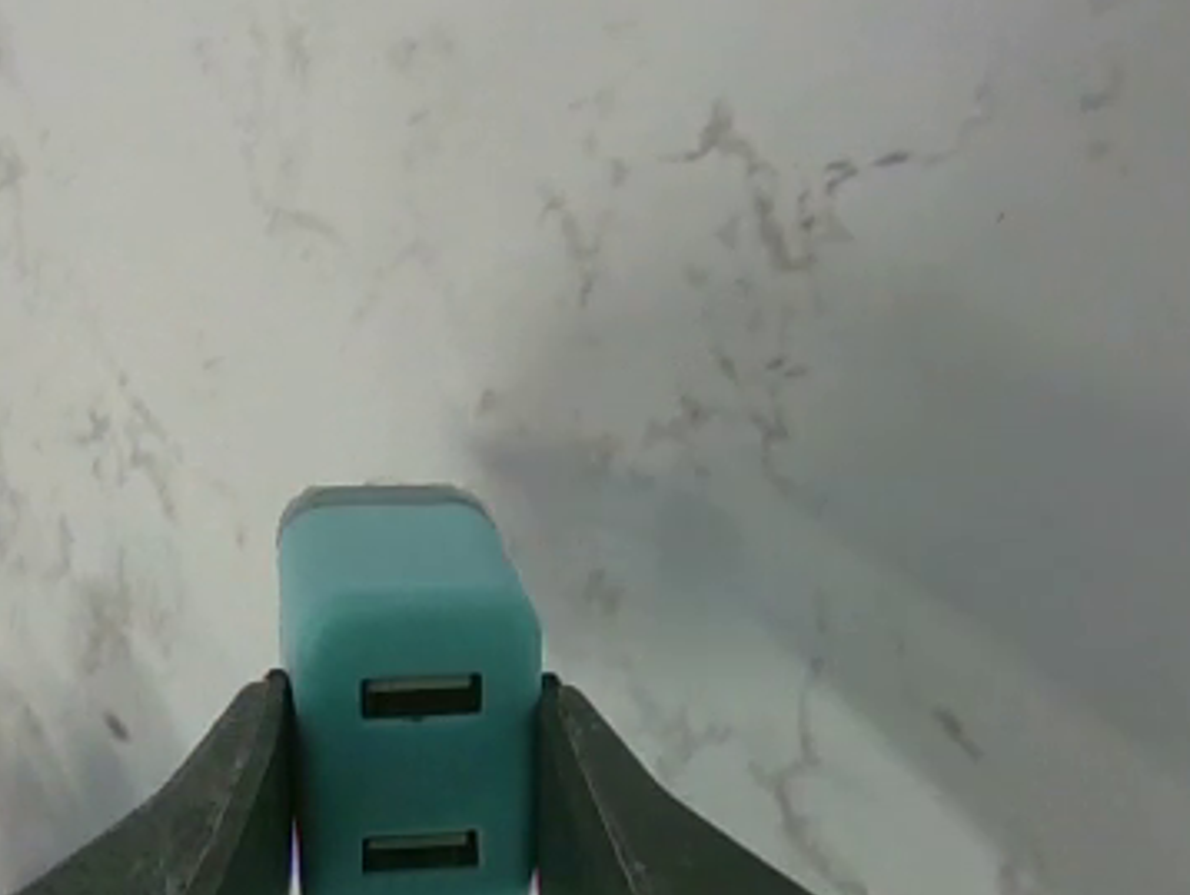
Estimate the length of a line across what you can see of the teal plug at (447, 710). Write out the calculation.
True size ≈ 2.5 cm
Edges: (294, 710), (533, 710)
Apparent size = 533 - 294 = 239 px
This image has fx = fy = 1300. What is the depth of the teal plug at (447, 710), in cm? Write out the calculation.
Distance = focal length × true size / apparent size = 1300 × 2.5 / 239 = 13.6 cm
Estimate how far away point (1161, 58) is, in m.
0.12
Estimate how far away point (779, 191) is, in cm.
15.5
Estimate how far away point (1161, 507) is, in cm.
12.6
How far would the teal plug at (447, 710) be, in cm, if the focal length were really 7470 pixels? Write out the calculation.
Distance = focal length × true size / apparent size = 7470 × 2.5 / 239 = 78.1 cm
